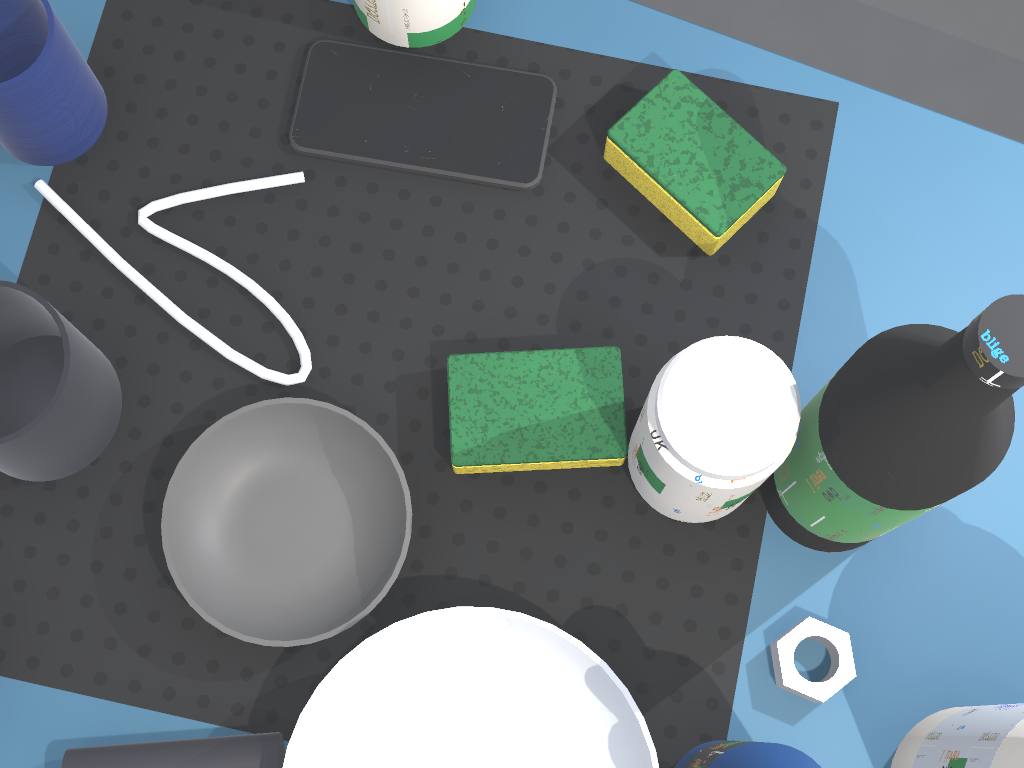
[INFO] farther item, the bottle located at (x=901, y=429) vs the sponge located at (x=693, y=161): sponge
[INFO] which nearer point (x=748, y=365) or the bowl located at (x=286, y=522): point (x=748, y=365)
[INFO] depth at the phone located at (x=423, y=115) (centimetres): 82.2
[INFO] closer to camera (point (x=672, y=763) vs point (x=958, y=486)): point (x=958, y=486)
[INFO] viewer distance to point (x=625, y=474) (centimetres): 77.9
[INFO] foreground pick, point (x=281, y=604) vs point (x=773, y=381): point (x=773, y=381)
